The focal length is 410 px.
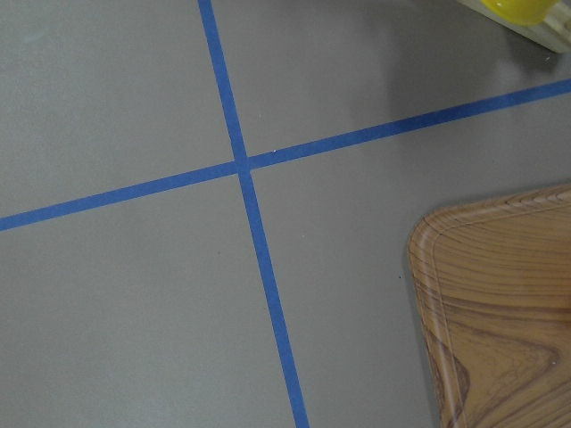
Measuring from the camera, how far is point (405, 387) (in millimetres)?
309

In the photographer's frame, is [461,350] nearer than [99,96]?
Yes

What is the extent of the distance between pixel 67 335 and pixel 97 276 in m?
0.05

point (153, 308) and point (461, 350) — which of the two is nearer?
point (461, 350)

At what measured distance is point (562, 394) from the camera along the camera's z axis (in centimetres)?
28.7

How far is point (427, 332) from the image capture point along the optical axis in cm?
30.0

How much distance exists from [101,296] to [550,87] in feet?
1.23

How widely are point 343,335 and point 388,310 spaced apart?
3.8 centimetres

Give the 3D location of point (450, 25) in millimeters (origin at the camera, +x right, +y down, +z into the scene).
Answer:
(123, -142, 308)

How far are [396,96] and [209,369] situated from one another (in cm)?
25.3

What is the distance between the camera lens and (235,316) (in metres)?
0.32

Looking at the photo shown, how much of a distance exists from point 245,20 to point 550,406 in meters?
0.36

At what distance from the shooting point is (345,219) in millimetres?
314

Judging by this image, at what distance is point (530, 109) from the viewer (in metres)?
0.30

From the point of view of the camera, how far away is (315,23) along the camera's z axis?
0.32 meters

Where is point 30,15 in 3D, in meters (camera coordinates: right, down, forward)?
(-0.206, -0.162, 0.333)

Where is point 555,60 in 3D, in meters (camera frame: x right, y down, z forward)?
(0.199, -0.115, 0.303)

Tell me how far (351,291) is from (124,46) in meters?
0.26

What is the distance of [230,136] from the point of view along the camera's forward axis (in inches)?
12.62

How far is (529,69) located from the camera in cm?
30.4

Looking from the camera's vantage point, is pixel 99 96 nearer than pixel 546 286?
No
